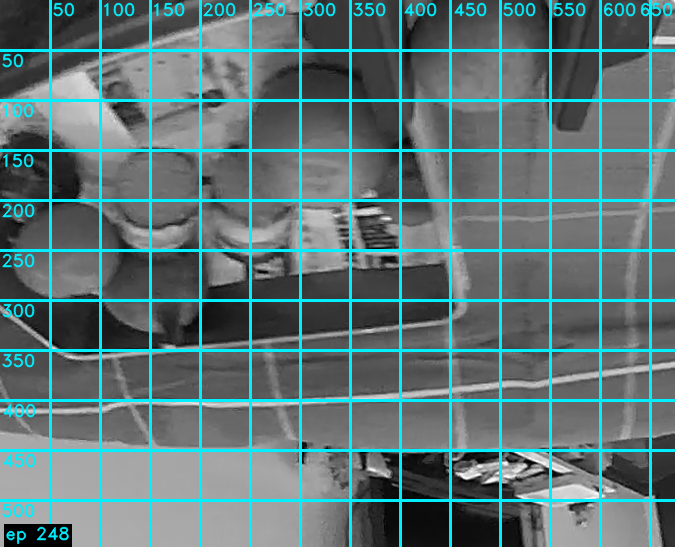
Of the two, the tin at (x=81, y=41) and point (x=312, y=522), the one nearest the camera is the tin at (x=81, y=41).
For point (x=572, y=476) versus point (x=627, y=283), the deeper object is point (x=572, y=476).
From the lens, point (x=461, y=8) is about 9.4 centimeters away.
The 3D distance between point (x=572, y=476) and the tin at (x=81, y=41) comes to 206.8 centimeters.
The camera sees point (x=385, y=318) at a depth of 24.8 centimeters.
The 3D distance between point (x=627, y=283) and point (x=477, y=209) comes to 8.5 centimeters.
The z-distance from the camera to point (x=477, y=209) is 25.2 centimeters.
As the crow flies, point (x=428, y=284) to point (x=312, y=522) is 138.9 centimeters.
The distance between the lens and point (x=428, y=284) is 25.1 centimeters.
